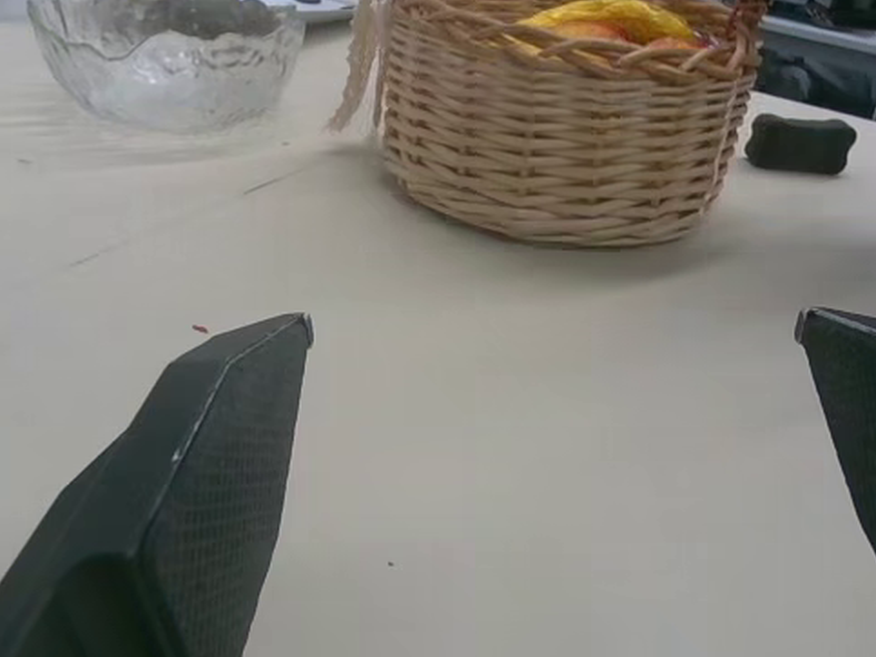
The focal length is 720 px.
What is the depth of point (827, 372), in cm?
9.6
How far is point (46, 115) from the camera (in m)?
0.413
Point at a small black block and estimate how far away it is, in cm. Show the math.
Position in the image: (797, 144)
Opposite edges: (798, 174), (801, 119)
Apparent size = √((801 - 798)² + (174 - 119)²) = 55 px
Physical size ≈ 3.9 cm
Distance = focal length · physical size / apparent size = 720 · 3.9 / 55 = 51.1 cm
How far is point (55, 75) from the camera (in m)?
0.422
